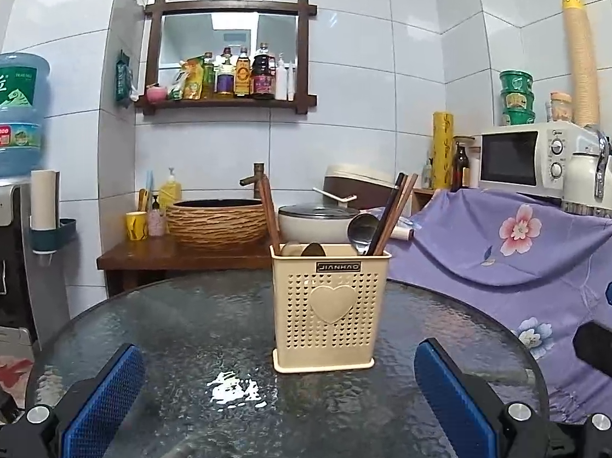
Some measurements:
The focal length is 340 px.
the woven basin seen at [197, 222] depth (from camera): 102.6 centimeters.
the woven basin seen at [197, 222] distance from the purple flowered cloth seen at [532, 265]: 99.8 centimeters.
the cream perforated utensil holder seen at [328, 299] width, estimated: 13.2 centimeters.
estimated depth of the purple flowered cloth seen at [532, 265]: 72.7 centimeters.
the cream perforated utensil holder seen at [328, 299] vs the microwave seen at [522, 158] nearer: The cream perforated utensil holder.
